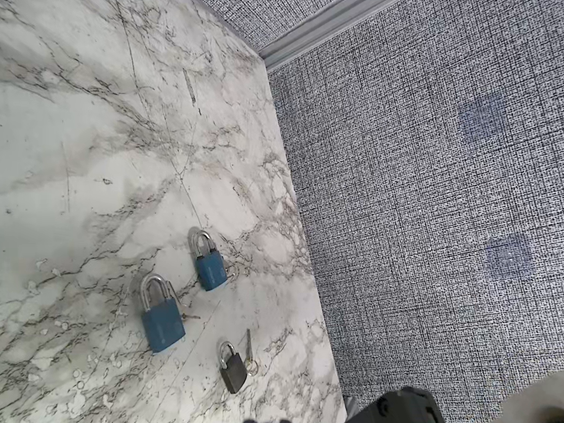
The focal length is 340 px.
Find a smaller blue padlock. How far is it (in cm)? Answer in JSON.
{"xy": [210, 264], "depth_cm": 37.8}
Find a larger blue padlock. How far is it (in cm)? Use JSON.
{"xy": [163, 317], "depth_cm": 30.1}
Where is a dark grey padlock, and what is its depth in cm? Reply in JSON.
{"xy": [230, 363], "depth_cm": 37.6}
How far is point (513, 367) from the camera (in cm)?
61.0
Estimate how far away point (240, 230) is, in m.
0.477
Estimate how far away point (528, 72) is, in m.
0.569
